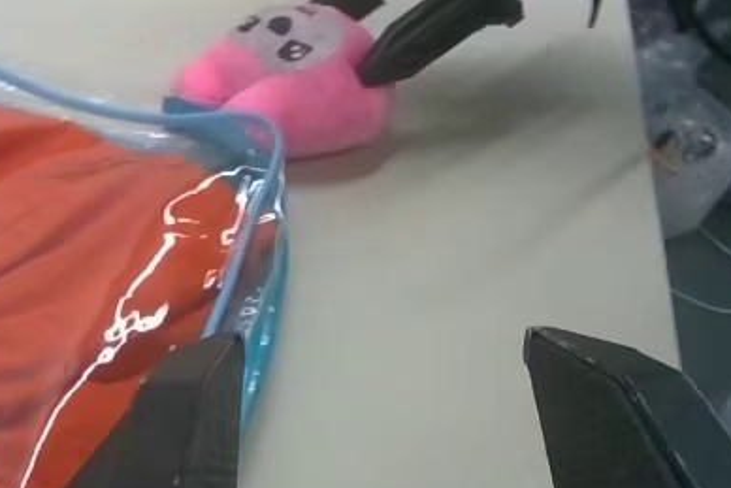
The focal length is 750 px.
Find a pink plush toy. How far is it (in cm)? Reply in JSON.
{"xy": [281, 68], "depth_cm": 32.2}
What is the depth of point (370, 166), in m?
0.326
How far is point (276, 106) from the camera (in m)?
0.313
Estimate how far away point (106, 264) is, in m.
0.245
